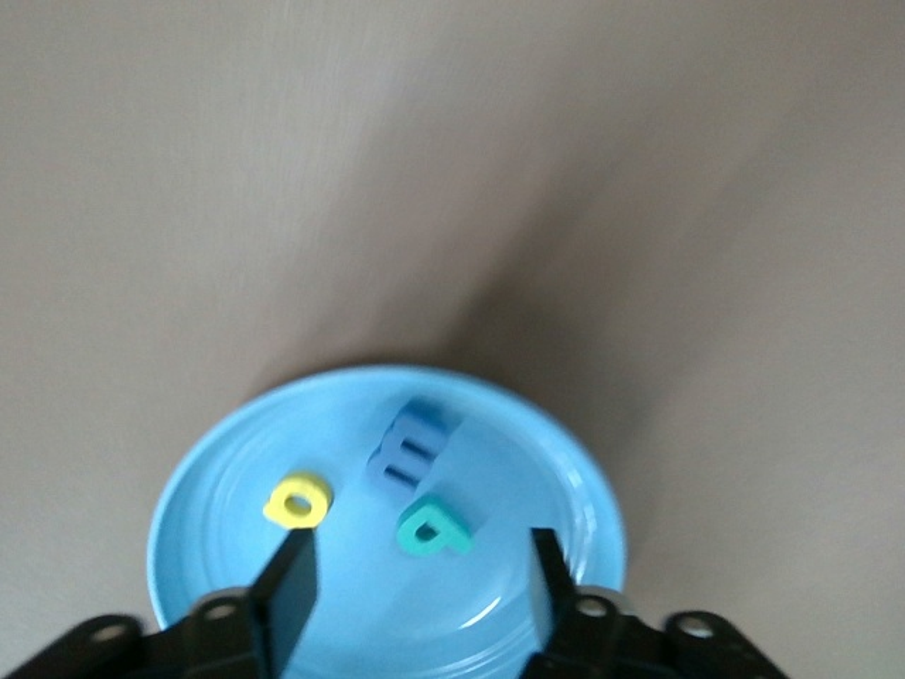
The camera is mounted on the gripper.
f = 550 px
Q1. Find how much the blue plate located at (214, 467) is above or below the end effector axis, per the wrist camera. Report lengths in metres. Just the number. Positive means down.
A1. -0.008

Q2. Tell me how far into the scene the blue plate located at (214, 467) sits, measured from the camera. Report lengths in metres. Just the number.
A2. 0.219

Q3. how much do we shift the wrist sideways to center the fingers on the blue plate located at (214, 467)
Report lengths in metres. Just the number. Positive means right.
A3. -0.087

